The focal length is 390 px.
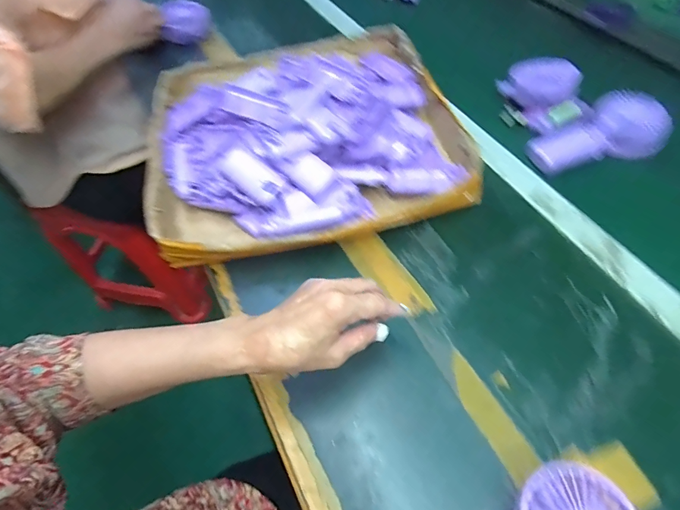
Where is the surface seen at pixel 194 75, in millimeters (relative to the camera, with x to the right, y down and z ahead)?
(-236, -292, 639)

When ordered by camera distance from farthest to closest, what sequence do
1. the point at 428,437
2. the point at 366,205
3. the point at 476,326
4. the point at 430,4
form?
the point at 430,4, the point at 366,205, the point at 476,326, the point at 428,437

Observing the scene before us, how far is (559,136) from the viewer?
1.820 ft

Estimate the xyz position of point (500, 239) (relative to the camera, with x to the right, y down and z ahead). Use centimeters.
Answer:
(19.7, -1.9, 48.2)

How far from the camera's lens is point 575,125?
0.56 metres

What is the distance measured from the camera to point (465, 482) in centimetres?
33.4

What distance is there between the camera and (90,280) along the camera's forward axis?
3.953 feet

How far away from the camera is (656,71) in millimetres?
867

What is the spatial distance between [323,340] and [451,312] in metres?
0.19

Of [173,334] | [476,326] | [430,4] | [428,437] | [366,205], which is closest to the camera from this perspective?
[173,334]

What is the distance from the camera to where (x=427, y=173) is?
52.2 cm

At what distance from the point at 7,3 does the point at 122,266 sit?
93.0cm

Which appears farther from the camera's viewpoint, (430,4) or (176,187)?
(430,4)

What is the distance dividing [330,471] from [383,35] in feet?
2.12

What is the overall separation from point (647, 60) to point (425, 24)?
533 millimetres

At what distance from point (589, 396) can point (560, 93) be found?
17.84 inches

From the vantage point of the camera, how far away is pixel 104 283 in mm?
1224

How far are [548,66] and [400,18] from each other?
0.64 meters

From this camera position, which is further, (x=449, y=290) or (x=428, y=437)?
(x=449, y=290)

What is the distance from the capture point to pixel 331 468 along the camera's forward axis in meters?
0.36

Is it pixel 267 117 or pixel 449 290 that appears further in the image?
pixel 267 117

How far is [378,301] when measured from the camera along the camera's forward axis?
1.072 ft

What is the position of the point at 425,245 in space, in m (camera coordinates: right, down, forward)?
(0.104, -0.011, 0.479)
